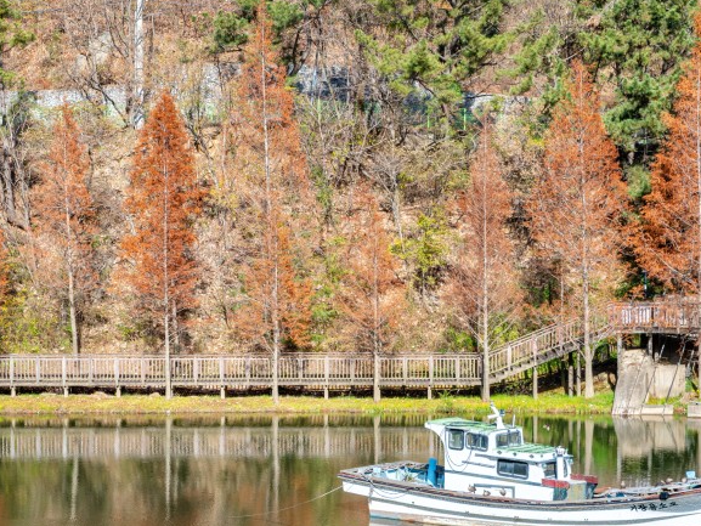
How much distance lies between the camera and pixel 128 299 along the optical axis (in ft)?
174

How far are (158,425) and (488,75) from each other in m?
33.3

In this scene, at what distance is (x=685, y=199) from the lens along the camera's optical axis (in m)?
44.8

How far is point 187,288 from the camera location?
4743cm

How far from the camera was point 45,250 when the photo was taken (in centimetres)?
5423

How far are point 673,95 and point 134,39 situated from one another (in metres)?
31.4

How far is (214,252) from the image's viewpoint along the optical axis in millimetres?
55460

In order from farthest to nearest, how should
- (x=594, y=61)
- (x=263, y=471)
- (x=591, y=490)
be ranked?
(x=594, y=61) → (x=263, y=471) → (x=591, y=490)

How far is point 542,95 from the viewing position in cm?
5176

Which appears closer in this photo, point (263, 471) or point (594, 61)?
point (263, 471)

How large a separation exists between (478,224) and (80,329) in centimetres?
2139

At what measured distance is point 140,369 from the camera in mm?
47207

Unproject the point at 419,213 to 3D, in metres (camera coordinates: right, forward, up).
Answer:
(3.86, 56.56, 2.76)

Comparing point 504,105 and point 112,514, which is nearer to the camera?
point 112,514

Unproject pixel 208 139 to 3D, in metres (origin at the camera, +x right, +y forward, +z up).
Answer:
(-8.36, 61.23, 7.30)

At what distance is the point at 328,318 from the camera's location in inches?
1977

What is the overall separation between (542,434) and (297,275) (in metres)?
17.5

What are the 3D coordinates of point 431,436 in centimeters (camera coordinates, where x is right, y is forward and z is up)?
(305, 3778, -651)

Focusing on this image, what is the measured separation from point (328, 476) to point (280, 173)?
70.8 ft

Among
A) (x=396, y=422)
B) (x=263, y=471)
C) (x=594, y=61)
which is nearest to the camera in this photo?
(x=263, y=471)

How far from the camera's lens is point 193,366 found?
47.2m

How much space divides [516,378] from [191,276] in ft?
52.4

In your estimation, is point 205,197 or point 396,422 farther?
point 205,197
